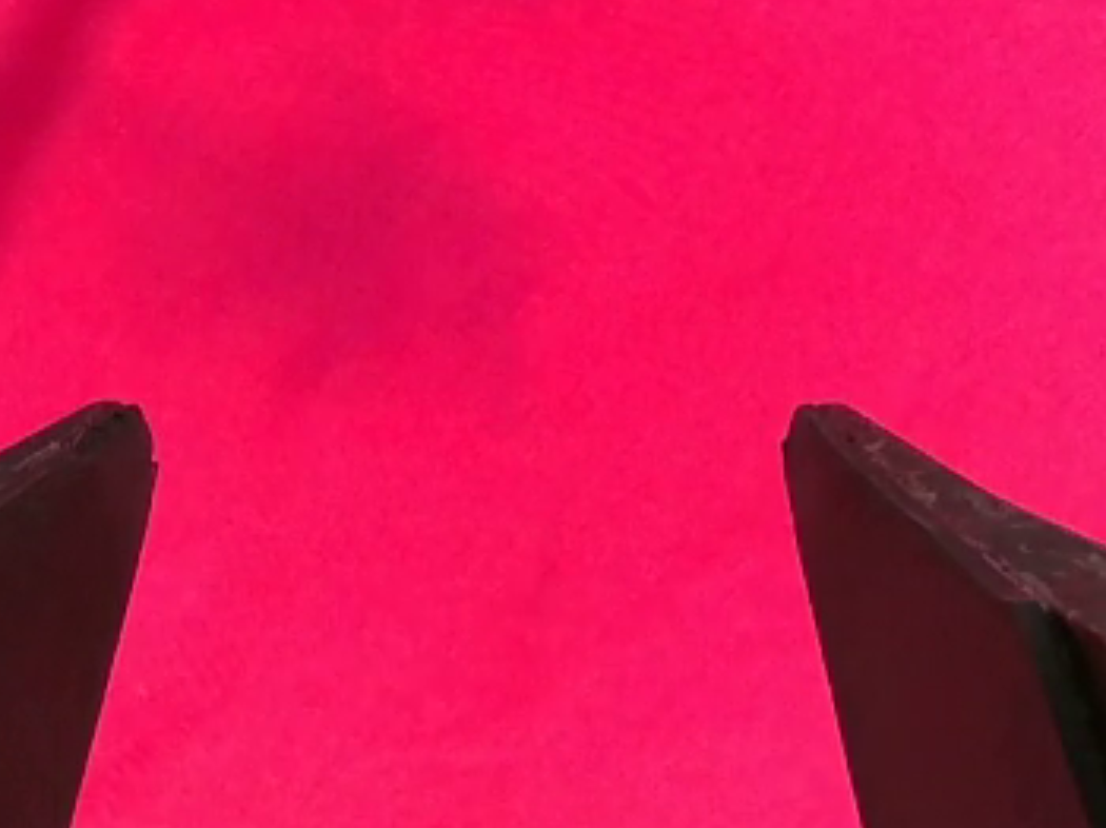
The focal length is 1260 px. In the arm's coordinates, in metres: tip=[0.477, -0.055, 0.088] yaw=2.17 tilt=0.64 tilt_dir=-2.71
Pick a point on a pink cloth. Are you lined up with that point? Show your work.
Pink cloth: at (466, 11)
Spot straight below the gripper: (418, 260)
Gap right in the image: about 0.009 m
Gap up in the image: about 0.042 m
Image right, in the arm's axes = (cos(yaw), sin(yaw)) = (cos(2.17), sin(2.17)) = (-0.564, 0.826)
Image up, in the arm's axes = (-sin(yaw), cos(yaw)) = (-0.826, -0.564)
Move = gap right * image right + gap up * image up = 0.009 * (-0.564, 0.826) + 0.042 * (-0.826, -0.564) = (-0.040, -0.016) m
Goal = tip + move = (0.477, -0.055) + (-0.040, -0.016) = (0.437, -0.071) m
Length of the move = sqrt((-0.040)^2 + (-0.016)^2) = 0.043 m
Lined up (within 0.02 m)? 0.043 >= 0.02, so no
